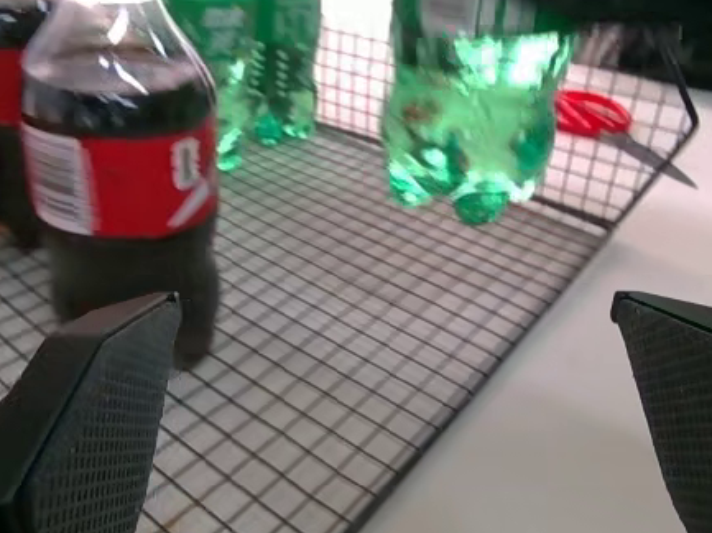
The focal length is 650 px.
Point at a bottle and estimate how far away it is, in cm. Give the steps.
Position in the image: (471, 53)
Edge pixels: (391, 21), (574, 42)
Apparent size = √((574 − 391)² + (42 − 21)²) = 184 px
Actual size ≈ 5.4 cm
Depth = focal length × actual size ÷ apparent size = 650 × 5.4 ÷ 184 = 19.1 cm
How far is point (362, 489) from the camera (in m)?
0.207
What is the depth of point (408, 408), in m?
0.239
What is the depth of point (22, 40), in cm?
24.8
